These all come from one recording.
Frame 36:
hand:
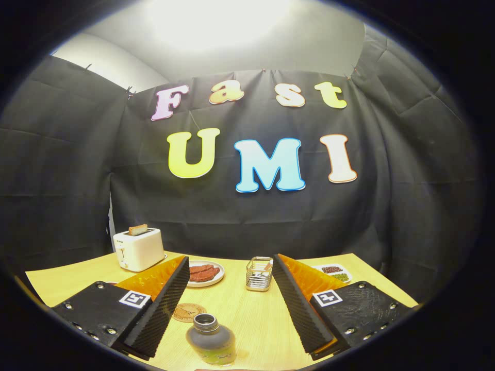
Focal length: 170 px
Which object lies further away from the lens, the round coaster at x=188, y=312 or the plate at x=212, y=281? plate
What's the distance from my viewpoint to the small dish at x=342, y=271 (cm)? 44.4
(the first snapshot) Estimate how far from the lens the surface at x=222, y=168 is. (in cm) 83.7
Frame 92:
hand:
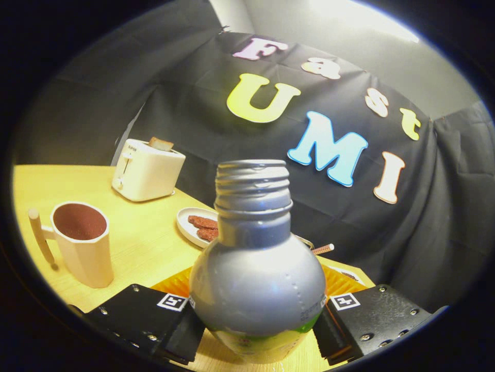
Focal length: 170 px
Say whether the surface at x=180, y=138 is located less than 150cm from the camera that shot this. yes
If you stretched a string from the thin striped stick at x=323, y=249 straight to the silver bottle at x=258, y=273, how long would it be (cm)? 28.5
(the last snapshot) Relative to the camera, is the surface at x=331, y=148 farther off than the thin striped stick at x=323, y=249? yes
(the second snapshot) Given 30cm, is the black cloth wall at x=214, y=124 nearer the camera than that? no
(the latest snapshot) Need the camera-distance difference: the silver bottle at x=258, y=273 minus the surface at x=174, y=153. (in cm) -42.6
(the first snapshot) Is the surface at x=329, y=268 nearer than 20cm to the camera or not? no
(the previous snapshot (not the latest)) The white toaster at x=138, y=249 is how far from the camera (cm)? 47.1
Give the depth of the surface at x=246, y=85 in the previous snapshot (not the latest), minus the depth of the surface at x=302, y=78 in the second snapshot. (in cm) 22.3
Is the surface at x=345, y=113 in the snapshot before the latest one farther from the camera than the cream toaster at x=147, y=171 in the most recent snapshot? yes
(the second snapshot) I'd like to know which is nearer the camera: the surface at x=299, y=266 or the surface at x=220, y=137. surface at x=299, y=266
